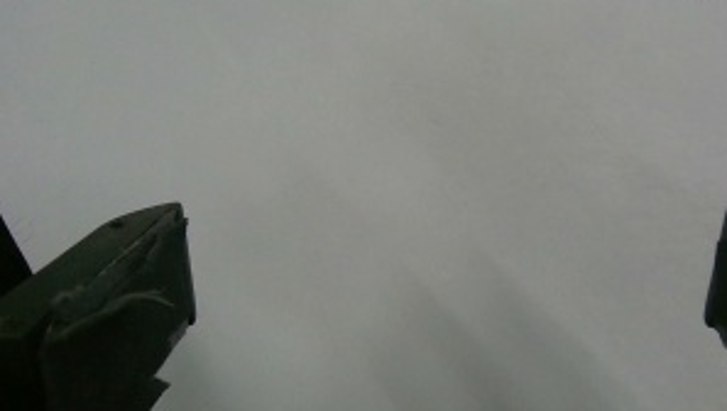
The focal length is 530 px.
From the camera's point of view, is the spot at (686, 172) or the spot at (711, 392) farther away? The spot at (686, 172)
Depth of the spot at (478, 226) from the viewer? A rough figure will do. 15 cm
Does the spot at (711, 67) sit beyond the 9.3 cm mark from the camera? Yes
So how far away from us is the spot at (94, 280) in this picture? A rough figure will do. 7 cm
Need depth of the spot at (529, 319) from the camera. A rough figure will do. 14 cm
does the camera sit more than 8 cm from the spot at (500, 3) Yes
Distance, the spot at (94, 280) to the spot at (686, 172)? A rough figure will do. 15 cm
